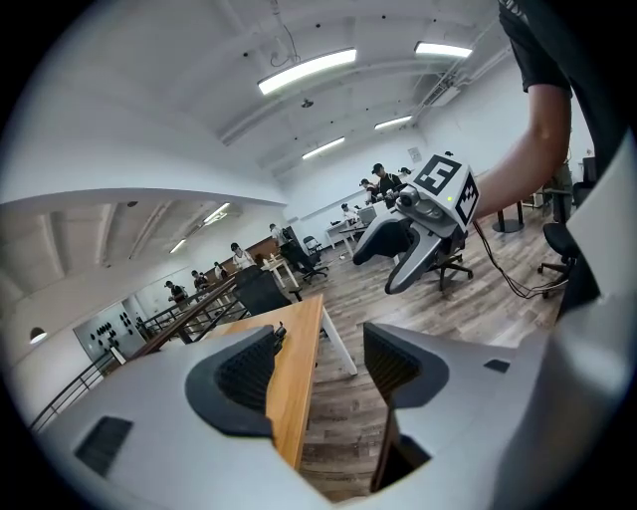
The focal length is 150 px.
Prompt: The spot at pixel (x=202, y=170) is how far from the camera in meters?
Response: 1.61 m

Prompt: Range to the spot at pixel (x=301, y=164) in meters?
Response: 4.69 m

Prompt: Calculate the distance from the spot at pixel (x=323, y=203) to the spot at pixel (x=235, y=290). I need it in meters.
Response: 4.13 m

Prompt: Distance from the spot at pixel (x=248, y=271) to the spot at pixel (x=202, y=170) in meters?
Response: 1.57 m

